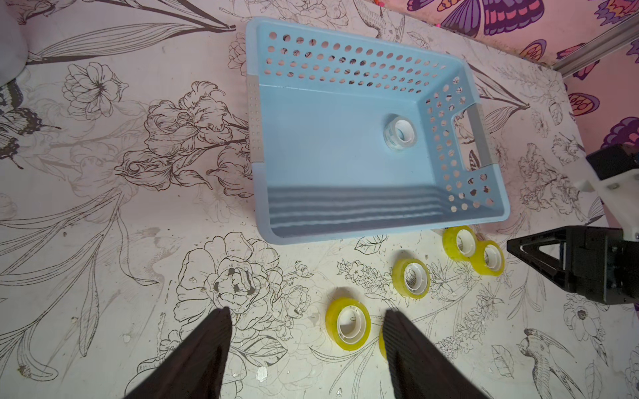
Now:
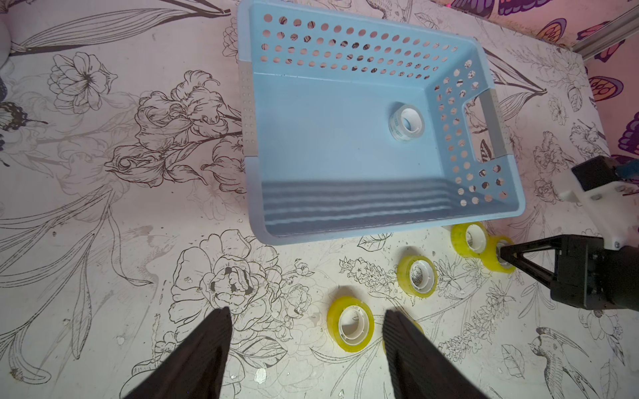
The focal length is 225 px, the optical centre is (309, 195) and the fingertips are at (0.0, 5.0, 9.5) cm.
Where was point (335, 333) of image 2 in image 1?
[334, 332]
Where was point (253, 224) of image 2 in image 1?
[259, 226]
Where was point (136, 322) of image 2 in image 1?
[142, 320]
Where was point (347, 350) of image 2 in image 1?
[345, 349]
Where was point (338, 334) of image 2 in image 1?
[336, 334]
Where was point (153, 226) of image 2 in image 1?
[160, 228]
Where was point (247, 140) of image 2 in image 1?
[254, 147]
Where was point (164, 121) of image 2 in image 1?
[172, 128]
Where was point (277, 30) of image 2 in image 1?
[281, 46]
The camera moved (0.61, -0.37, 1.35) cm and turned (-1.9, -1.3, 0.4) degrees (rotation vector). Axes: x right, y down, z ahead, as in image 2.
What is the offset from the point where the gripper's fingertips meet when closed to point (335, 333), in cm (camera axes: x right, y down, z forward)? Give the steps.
Same point in image 1: (334, 332)
Lens distortion: small
Corrected for the turn = (334, 332) rotated by (1.9, 1.3, -0.4) degrees = (340, 322)
Disparity in y = 322 - 333 = -11 px
Pixels from centre = 322 - 195 = 127 px
Depth = (focal length * move down - pixels from centre * move ahead) / disparity = (225 * (-0.37) - 127 * 1.35) / (-11) = (-83.25 - 171.45) / (-11) = -254.7 / (-11) = 23.2 cm
Right of the camera ≈ 2.8 cm
Down from the camera ≈ 13.4 cm
Offset = (right, down, depth) - fingertips = (2.8, 13.4, 23.2) - (0.0, 5.0, 9.5) = (2.8, 8.4, 13.7) cm
Between the fingers? no
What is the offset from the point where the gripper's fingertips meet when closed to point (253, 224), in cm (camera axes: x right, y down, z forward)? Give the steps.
Same point in image 1: (259, 226)
Lens distortion: small
Corrected for the turn = (259, 226) rotated by (1.9, 1.3, -0.4) degrees = (265, 219)
Disparity in x = 265 - 253 = 12 px
Pixels from centre = 265 - 309 = -44 px
Depth = (focal length * move right - pixels from centre * move ahead) / disparity = (225 * 0.61 - (-44) * 1.35) / 12 = (137.25 - (-59.4)) / 12 = 196.65 / 12 = 16.4 cm
Right of the camera = (x - centre x) * depth / focal length = (253 - 309) * 16.4 / 225 = -4.1 cm
Down from the camera = (y - centre y) * depth / focal length = (224 - 195) * 16.4 / 225 = 2.1 cm
Offset = (right, down, depth) - fingertips = (-4.1, 2.1, 16.4) - (0.0, 5.0, 9.5) = (-4.1, -2.9, 6.9) cm
Between the fingers? no
